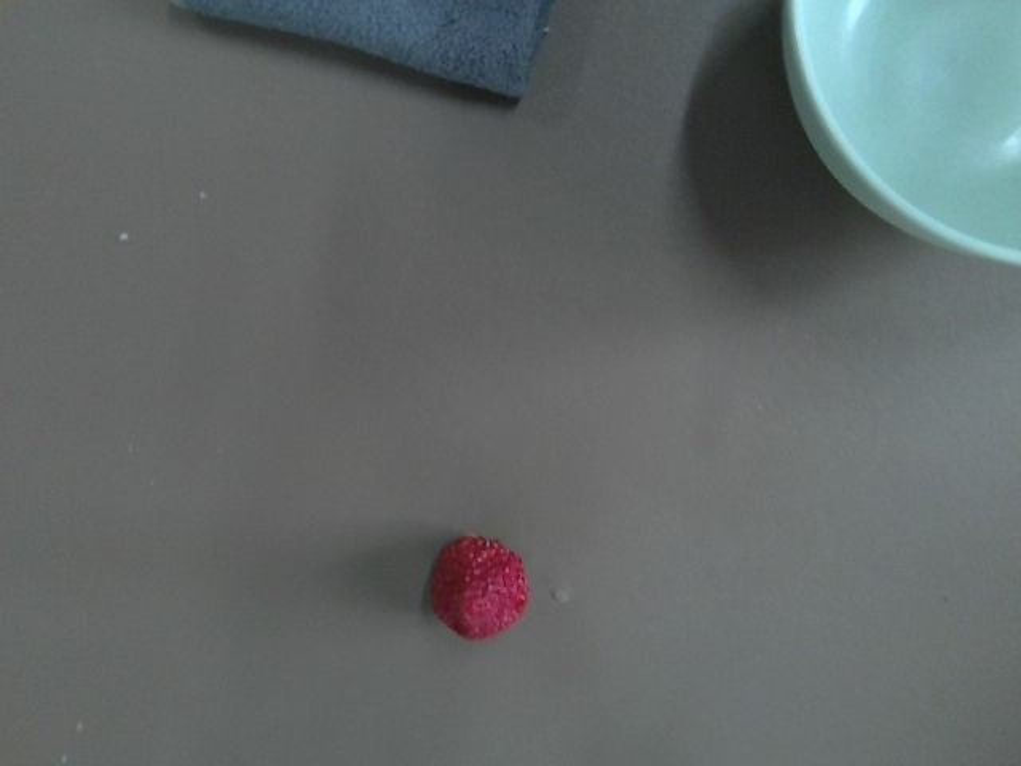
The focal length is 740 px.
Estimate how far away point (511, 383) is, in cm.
24.8
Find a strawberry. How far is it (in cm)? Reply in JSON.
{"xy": [480, 581], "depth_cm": 22.7}
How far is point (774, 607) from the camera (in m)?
0.246
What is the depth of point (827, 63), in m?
0.224
